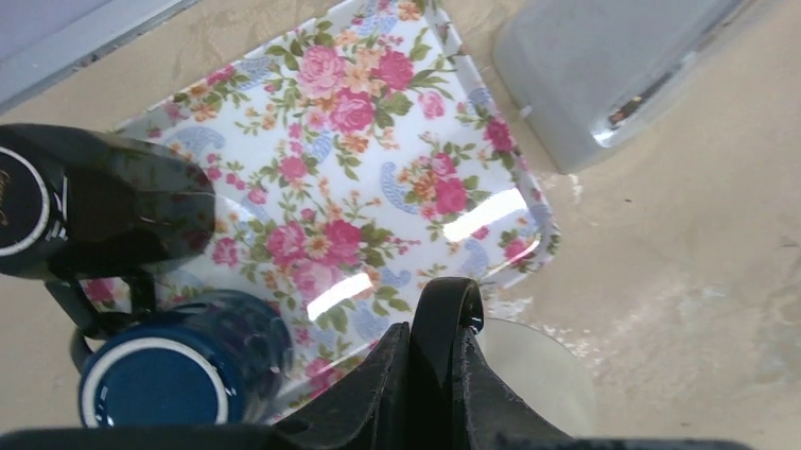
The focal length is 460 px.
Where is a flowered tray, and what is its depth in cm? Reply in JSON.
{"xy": [342, 132], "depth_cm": 30.9}
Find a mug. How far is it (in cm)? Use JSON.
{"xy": [189, 368], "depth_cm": 22.9}
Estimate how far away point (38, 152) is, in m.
0.193
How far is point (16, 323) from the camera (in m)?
0.305
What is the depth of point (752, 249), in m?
0.343
